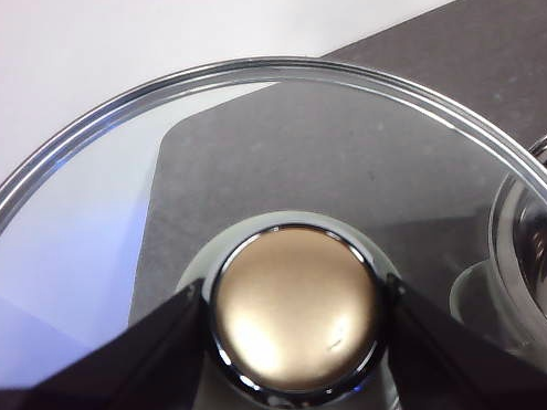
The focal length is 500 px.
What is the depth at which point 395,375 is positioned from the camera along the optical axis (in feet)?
0.37

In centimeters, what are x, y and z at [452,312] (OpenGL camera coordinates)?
(12.5, -7.5, -35.0)

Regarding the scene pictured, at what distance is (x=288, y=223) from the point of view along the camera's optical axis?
118 millimetres

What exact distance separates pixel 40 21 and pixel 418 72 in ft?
1.80

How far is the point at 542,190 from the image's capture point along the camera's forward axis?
15.0cm

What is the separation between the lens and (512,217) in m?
0.36

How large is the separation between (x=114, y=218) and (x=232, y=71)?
74.9 cm

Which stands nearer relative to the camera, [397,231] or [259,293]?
[259,293]

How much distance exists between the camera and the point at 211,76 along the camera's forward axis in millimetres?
153

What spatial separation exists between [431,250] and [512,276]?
0.19 metres

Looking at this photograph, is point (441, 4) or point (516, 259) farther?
point (441, 4)

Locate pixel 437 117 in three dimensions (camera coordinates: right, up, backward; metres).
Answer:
(0.051, 0.027, -0.153)

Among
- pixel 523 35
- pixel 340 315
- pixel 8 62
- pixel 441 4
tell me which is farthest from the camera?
pixel 8 62

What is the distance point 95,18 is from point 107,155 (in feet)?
0.80

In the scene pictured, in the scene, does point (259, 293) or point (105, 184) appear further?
point (105, 184)

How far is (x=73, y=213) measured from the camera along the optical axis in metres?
0.86

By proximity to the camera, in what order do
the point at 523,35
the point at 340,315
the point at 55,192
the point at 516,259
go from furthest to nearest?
the point at 55,192 > the point at 523,35 > the point at 516,259 > the point at 340,315

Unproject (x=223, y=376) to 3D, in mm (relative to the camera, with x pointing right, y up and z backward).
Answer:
(-11, -37, -111)

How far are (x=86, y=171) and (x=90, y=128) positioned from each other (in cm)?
78.3

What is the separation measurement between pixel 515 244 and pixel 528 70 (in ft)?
1.16

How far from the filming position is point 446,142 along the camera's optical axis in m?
0.60

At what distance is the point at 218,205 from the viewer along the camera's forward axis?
0.72 metres

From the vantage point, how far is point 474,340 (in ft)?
0.30
